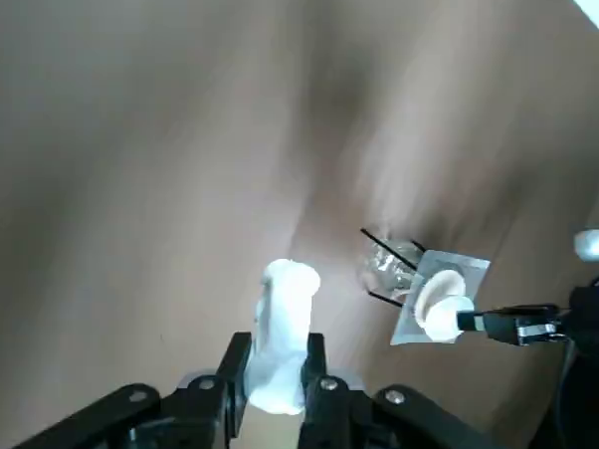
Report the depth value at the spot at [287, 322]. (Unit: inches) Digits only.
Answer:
5.6
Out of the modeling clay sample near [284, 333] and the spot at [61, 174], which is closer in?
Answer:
modeling clay sample near [284, 333]
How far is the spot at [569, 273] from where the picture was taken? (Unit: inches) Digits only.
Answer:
34.2
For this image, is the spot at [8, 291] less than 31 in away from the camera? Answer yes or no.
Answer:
yes
